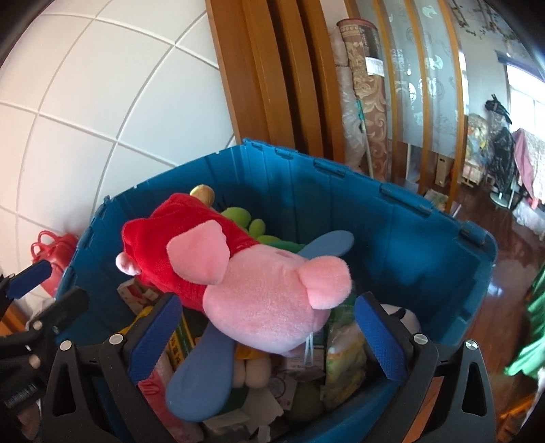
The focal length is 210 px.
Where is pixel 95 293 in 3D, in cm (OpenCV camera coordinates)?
(-24.2, 8.5, 21.0)

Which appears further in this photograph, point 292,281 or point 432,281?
point 432,281

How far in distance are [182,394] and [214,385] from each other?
0.091 feet

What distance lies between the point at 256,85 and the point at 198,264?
73.5 cm

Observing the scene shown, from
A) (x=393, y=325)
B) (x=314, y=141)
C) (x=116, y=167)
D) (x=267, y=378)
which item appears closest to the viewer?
(x=393, y=325)

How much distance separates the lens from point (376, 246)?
226 mm

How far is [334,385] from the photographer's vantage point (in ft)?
0.465

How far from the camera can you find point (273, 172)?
0.412 m

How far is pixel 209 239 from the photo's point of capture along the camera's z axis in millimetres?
134

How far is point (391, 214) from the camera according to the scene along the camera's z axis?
0.193 m

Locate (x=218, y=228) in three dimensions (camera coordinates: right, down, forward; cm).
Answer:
(-3.6, -0.3, 14.6)

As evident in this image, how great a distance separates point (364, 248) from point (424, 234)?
0.302 ft

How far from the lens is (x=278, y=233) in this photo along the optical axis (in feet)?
1.599

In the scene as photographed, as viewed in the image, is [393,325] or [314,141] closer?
[393,325]

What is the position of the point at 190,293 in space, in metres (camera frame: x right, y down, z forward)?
(-0.057, 0.045, 0.143)

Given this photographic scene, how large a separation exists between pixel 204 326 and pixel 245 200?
17.12 inches

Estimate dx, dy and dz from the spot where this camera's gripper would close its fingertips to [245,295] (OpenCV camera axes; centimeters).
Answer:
(-1.5, 0.2, -0.7)

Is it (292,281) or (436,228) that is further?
(436,228)

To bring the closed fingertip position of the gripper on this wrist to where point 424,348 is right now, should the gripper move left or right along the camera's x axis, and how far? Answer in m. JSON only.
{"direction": "right", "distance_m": 0.058}

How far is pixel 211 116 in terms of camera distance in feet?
2.279

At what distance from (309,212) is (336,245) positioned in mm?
121

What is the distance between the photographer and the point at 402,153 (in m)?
1.066

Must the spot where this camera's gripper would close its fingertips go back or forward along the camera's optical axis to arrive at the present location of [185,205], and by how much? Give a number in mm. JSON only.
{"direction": "forward", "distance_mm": 42}

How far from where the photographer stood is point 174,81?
0.559m

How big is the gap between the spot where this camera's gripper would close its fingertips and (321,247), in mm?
127

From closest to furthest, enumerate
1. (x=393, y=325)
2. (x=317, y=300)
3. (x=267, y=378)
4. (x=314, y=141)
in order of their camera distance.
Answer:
(x=393, y=325) < (x=317, y=300) < (x=267, y=378) < (x=314, y=141)

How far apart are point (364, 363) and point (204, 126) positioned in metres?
0.831
